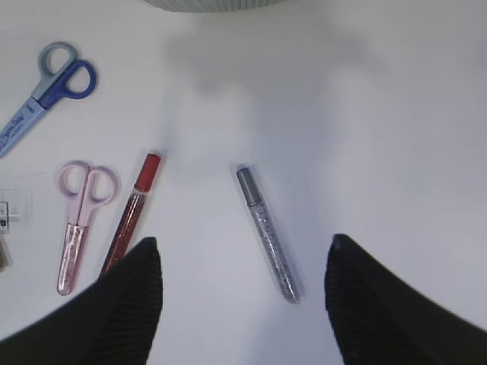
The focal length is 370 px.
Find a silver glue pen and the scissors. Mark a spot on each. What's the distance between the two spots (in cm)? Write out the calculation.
Silver glue pen: pixel (264, 226), depth ≈ 32.8 cm
Scissors: pixel (51, 89), depth ≈ 32.8 cm
Gap in the image plane ≈ 22.1 cm
Depth gap = 32.8 - 32.8 = 0.0 cm
Total distance = √(gap in the image plane² + depth gap²) = √(22.1² + 0.0²) = 22.1 cm
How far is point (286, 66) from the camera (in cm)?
32.5
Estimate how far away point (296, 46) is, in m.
0.323
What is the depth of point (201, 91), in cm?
32.9
